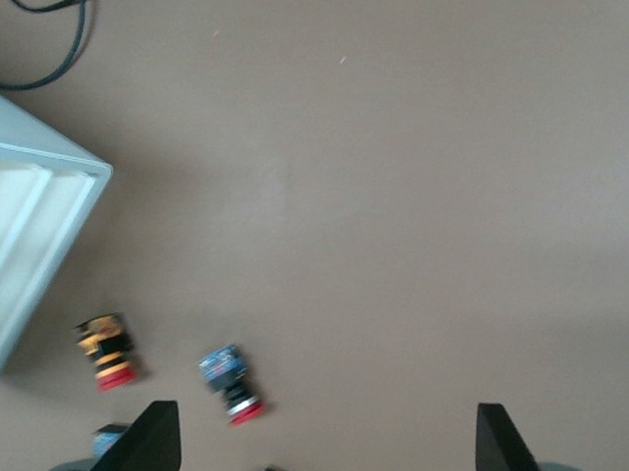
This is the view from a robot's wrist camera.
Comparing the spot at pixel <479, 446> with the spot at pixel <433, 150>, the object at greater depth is the spot at pixel <433, 150>.
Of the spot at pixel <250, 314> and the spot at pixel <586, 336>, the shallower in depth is the spot at pixel <586, 336>.
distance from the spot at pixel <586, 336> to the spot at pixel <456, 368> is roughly 131 mm
